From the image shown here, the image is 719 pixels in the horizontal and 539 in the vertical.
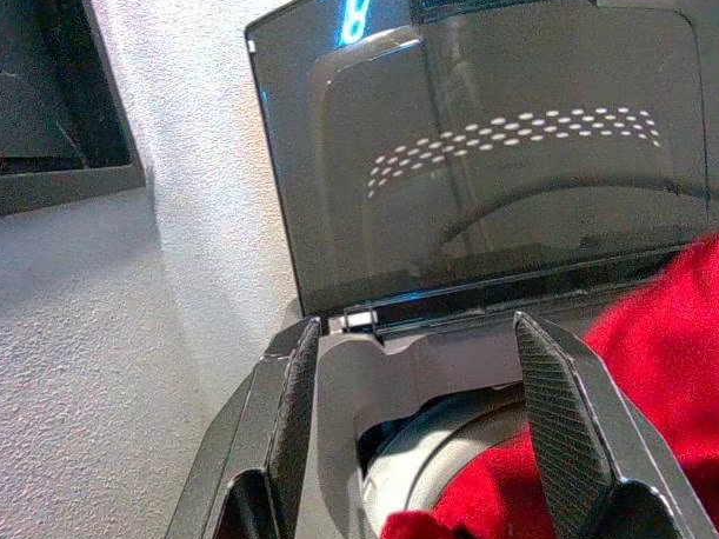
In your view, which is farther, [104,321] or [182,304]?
[182,304]

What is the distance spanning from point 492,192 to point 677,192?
7.03 inches

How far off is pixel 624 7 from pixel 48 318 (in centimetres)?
53.9

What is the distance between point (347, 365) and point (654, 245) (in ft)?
1.06

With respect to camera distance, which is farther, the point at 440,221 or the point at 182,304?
the point at 182,304

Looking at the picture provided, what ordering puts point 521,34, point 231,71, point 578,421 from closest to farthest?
point 578,421, point 521,34, point 231,71

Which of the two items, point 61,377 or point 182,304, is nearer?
point 61,377

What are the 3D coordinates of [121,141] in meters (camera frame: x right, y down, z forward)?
(-0.276, -0.148, 0.548)

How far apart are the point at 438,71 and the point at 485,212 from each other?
13.6 centimetres

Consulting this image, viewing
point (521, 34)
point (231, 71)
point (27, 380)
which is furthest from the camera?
point (231, 71)

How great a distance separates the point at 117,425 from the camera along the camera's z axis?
42.3 centimetres

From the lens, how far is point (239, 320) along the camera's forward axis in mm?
675

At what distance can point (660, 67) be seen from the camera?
0.42 m

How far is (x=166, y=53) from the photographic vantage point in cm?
57.0

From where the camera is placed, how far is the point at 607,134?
43.9 cm

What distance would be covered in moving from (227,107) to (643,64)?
0.45 metres

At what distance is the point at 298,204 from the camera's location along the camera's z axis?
44.3cm

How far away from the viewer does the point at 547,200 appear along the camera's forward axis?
455mm

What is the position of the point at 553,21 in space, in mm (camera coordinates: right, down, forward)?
(168, -215, 411)

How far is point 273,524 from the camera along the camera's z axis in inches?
2.89

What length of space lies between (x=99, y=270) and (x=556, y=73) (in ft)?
1.49

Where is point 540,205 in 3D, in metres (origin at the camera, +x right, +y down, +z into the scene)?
(0.173, -0.061, 0.456)

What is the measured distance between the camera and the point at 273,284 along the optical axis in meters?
0.67
